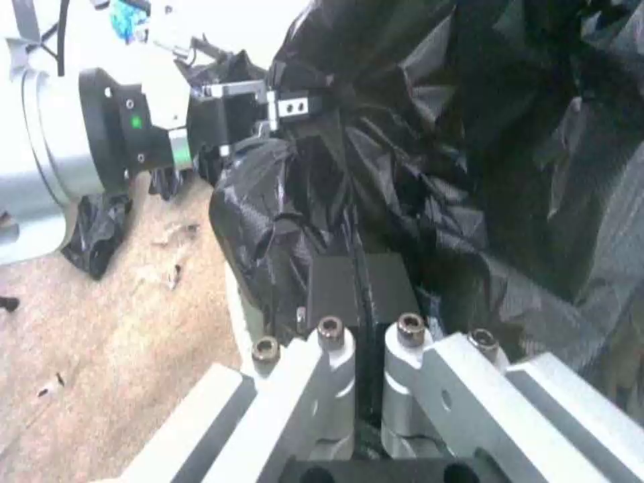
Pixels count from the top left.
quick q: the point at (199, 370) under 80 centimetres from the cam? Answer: Yes
